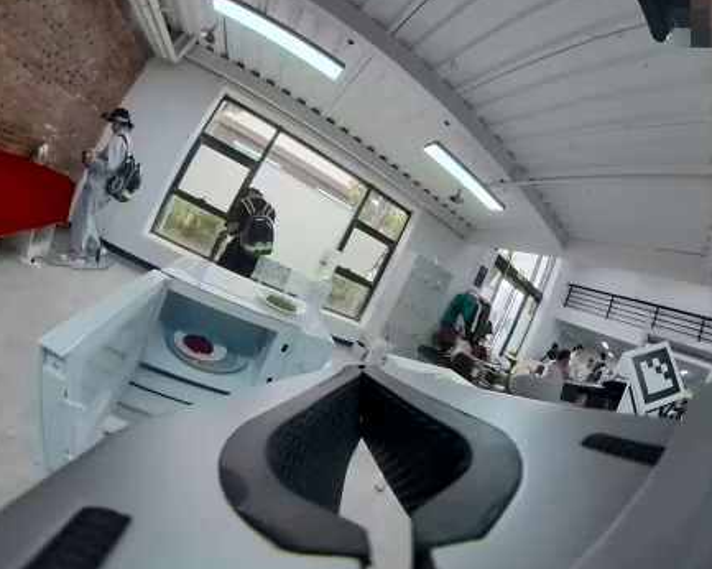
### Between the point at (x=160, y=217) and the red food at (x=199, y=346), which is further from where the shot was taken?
The point at (x=160, y=217) is more distant.

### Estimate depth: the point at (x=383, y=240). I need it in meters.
It's about 4.22 m away.

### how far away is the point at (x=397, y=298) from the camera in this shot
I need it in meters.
About 3.75 m from the camera.

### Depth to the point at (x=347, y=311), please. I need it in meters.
Somewhere near 4.35 m.

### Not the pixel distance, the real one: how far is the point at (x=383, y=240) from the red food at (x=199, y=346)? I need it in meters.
About 3.80 m, straight-line.

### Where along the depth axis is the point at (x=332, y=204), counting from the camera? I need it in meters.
Around 3.74 m.

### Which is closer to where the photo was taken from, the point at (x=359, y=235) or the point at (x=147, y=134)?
The point at (x=147, y=134) is nearer.

